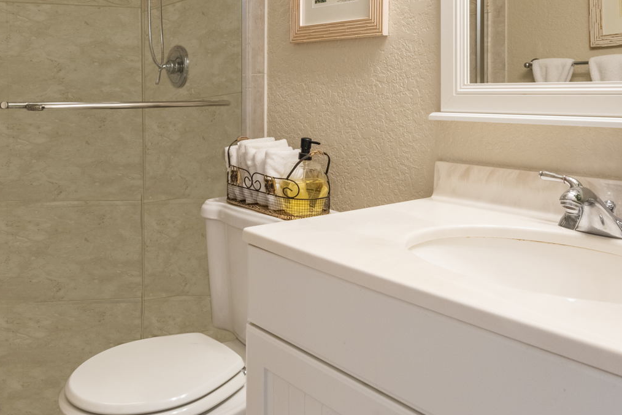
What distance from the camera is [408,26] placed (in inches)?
56.4

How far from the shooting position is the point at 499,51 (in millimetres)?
1261

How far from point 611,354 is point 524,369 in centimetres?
10

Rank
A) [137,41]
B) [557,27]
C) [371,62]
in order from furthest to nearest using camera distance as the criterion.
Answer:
[137,41] → [371,62] → [557,27]

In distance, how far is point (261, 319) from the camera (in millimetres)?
1032

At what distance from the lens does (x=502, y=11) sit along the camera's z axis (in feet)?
4.10

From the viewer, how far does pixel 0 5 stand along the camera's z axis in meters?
1.59

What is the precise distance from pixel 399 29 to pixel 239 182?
1.81ft

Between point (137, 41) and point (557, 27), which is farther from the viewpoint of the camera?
point (137, 41)

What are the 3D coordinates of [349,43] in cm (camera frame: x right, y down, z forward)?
(10, -42, 159)

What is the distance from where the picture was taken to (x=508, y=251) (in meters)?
1.11

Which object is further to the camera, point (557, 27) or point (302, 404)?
point (557, 27)

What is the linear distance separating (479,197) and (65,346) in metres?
1.25

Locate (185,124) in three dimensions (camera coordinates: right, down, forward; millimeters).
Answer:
(-399, -265, 1916)

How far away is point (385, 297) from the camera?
2.65 ft

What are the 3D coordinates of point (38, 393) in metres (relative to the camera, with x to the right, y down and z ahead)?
(-0.77, 0.52, 1.71)

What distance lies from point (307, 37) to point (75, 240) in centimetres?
92

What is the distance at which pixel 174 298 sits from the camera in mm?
1937

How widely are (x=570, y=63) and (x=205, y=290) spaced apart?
120 cm

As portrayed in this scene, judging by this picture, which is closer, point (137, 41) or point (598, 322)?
point (598, 322)

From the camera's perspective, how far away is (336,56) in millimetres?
1630

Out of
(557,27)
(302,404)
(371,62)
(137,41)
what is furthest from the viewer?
(137,41)

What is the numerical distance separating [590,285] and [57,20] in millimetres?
1498
